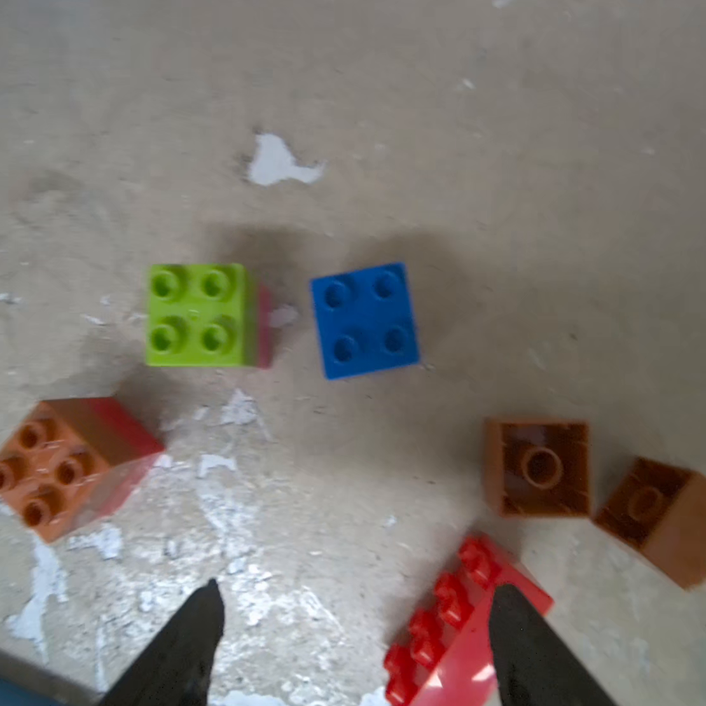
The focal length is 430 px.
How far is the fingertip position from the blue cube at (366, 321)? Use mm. 77
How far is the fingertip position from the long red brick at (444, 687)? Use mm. 71
